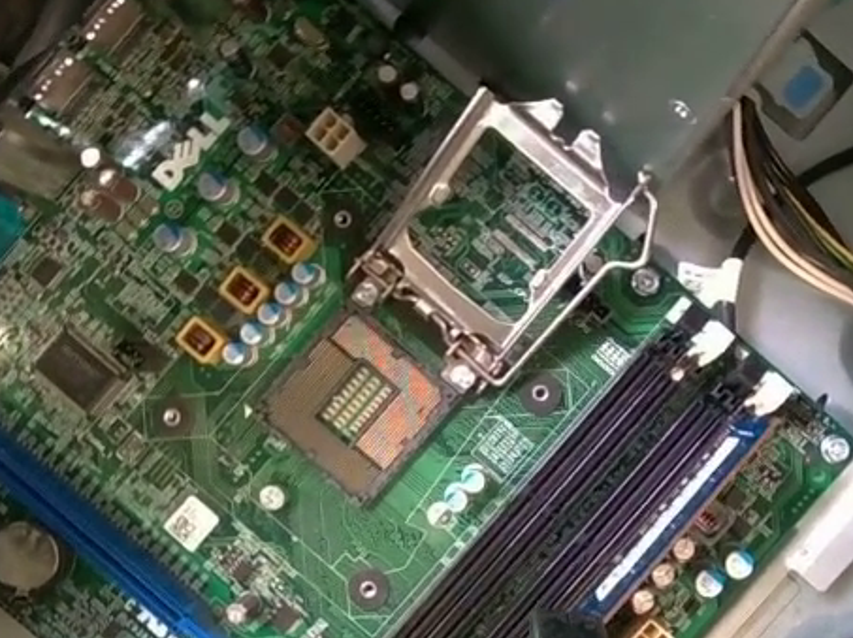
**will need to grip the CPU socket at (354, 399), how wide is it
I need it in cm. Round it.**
Maybe 4 centimetres.

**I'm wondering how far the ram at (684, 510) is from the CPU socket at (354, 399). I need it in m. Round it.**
Roughly 0.10 metres in a straight line.

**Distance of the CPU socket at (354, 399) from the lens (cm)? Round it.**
It's roughly 21 centimetres from the lens.

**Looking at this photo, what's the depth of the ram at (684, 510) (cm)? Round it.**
About 18 centimetres.

